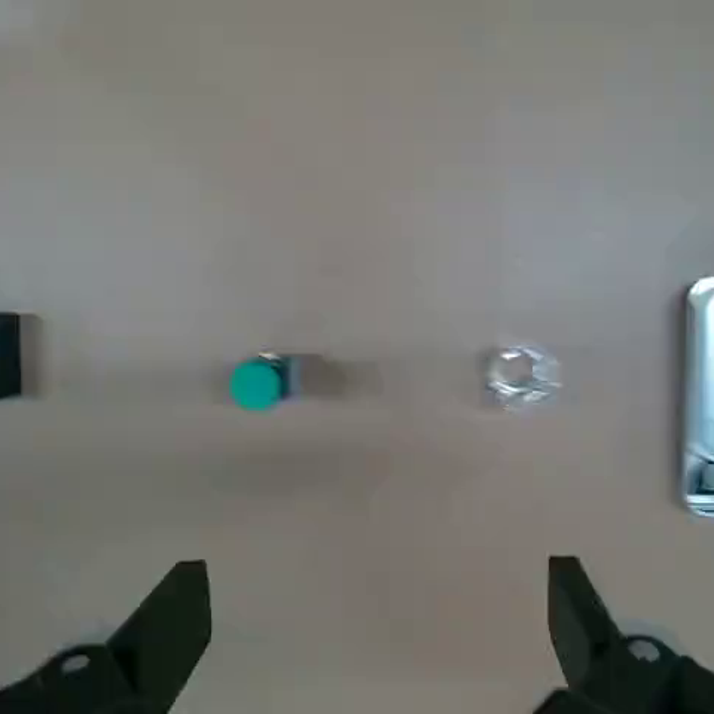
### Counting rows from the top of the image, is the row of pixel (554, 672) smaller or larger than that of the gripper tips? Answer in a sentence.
The row number is larger for pixel (554, 672).

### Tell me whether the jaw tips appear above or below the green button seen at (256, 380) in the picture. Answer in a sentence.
The jaw tips appear below the green button seen at (256, 380) in the picture.

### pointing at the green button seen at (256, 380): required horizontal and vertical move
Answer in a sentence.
To center the green button seen at (256, 380) on the tool axis, the gripper moves 0.114 metres to the left and 0.006 metres up.

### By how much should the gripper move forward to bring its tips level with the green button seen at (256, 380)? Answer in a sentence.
In the pointing direction, the distance still to close between the jaws and the green button seen at (256, 380) is 0.286 metres.

